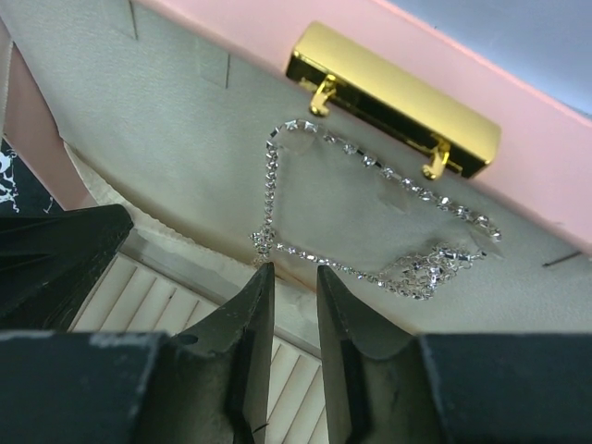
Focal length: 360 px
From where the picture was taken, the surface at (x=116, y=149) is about 0.145 m away.
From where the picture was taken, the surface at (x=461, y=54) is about 0.061 m away.
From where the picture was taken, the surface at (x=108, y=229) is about 0.150 m away.
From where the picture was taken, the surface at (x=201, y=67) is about 0.085 m away.
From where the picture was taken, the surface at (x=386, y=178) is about 0.088 m away.
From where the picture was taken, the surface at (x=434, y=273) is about 0.112 m away.
